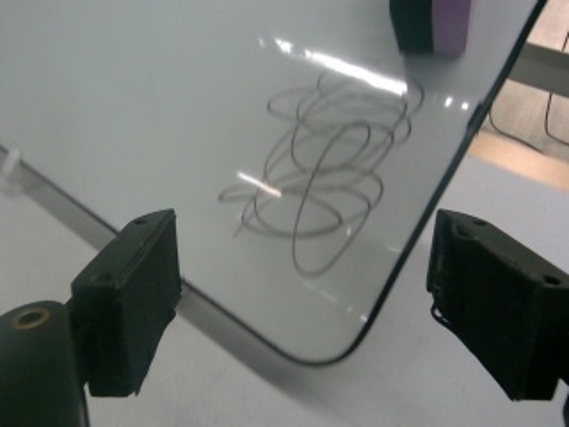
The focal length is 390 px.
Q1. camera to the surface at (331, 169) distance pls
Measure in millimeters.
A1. 195 millimeters

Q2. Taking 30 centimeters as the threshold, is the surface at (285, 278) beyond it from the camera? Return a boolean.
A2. False

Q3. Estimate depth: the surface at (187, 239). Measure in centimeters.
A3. 22.5 centimeters

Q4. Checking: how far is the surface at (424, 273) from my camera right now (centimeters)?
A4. 28.1 centimeters

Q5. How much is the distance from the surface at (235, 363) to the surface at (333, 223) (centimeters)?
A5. 10.0 centimeters

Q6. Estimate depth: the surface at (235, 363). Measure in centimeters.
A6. 22.0 centimeters

